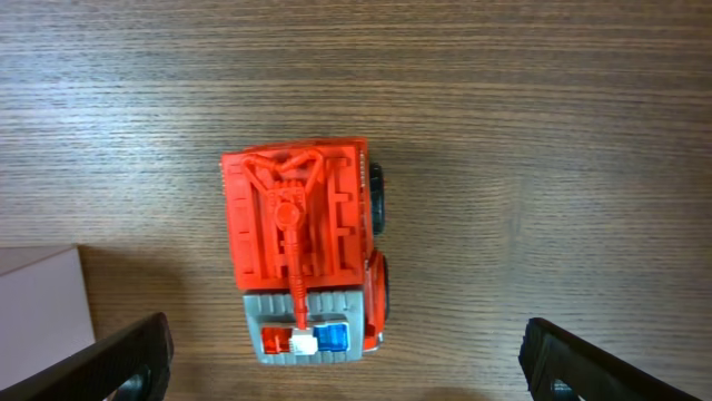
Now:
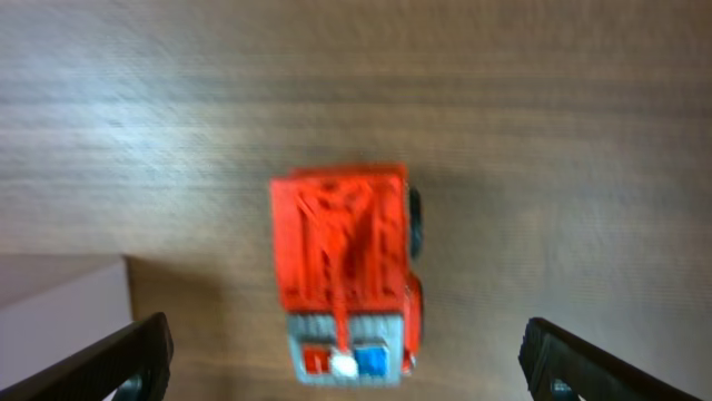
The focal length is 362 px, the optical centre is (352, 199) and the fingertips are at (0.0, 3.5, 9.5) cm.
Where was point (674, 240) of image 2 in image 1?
[634, 209]
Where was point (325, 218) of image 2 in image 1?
[277, 191]
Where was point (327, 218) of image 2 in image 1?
[280, 191]
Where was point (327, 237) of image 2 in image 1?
[280, 211]
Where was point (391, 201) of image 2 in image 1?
[346, 171]
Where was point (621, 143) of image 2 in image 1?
[580, 112]
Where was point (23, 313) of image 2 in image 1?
out of view
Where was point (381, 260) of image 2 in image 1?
[338, 233]
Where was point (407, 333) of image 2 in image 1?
[369, 308]
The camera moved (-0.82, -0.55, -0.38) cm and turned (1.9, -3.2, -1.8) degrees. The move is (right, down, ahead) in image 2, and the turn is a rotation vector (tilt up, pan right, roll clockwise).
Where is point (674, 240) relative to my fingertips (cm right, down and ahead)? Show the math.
Match in image 1: (634, 209)
Lens distortion: small
Without the rotation = (634, 209) rotated by (-1.9, 3.2, 1.8) degrees = (668, 231)
Parallax in y = 231 - 240 = -9 px, too small to triangulate
Estimated depth ~ 17.6 cm
Right of the camera ~ 15.9 cm
Down from the camera ~ 2.0 cm
From the fingertips = (right, down, depth) - fingertips = (15.9, 2.0, 17.6) - (0.0, 3.5, 9.5) = (15.9, -1.5, 8.1) cm
Between the fingers? no
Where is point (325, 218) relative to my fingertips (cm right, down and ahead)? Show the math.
Match in image 1: (277, 191)
Lens distortion: small
Without the rotation = (277, 191) rotated by (-1.9, 3.2, 1.8) degrees = (298, 201)
Parallax in x = 298 - 325 = -27 px
Pixels from centre = 298 - 352 = -54 px
Depth = (focal length * move right - pixels from centre * move ahead) / parallax = (362 * (-0.82) - (-54) * (-0.38)) / (-27) = (-296.84 - 20.52) / (-27) = -317.36 / (-27) = 11.8 cm
Right of the camera = (x - centre x) * depth / focal length = (325 - 352) * 11.8 / 362 = -0.9 cm
Down from the camera = (y - centre y) * depth / focal length = (218 - 199) * 11.8 / 362 = 0.6 cm
From the fingertips = (right, down, depth) - fingertips = (-0.9, 0.6, 11.8) - (0.0, 3.5, 9.5) = (-0.9, -2.9, 2.3) cm
Between the fingers? no
